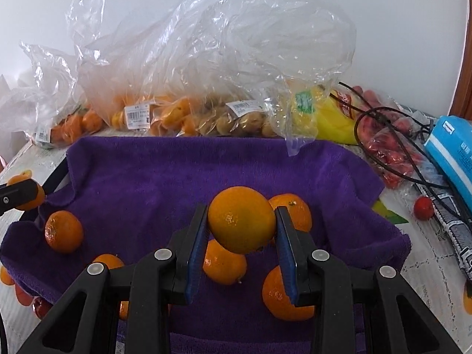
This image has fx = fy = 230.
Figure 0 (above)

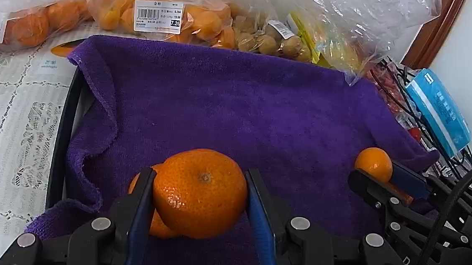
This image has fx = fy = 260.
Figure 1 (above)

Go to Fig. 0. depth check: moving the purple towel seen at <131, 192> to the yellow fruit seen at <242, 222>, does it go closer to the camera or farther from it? closer
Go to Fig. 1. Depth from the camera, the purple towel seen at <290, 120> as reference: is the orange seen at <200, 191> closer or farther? closer
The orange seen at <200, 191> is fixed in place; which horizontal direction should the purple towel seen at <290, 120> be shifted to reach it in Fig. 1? left
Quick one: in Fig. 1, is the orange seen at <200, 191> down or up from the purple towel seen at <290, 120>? down
